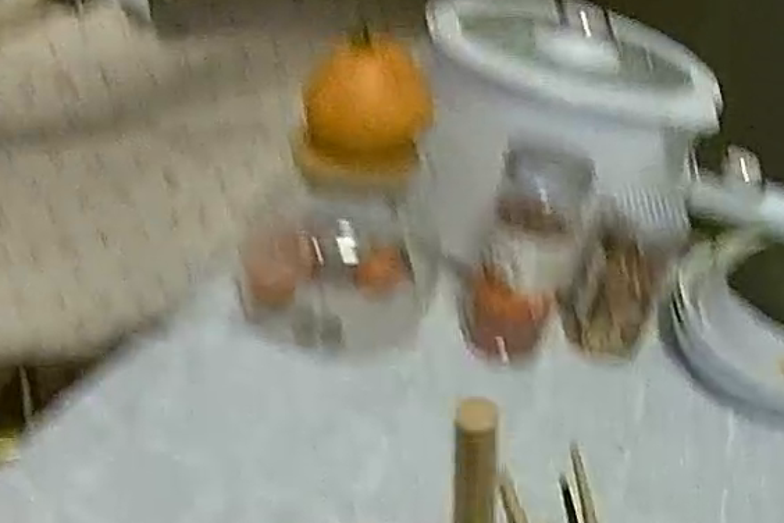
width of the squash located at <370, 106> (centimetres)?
7.6 cm
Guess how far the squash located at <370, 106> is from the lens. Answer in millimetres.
481 mm
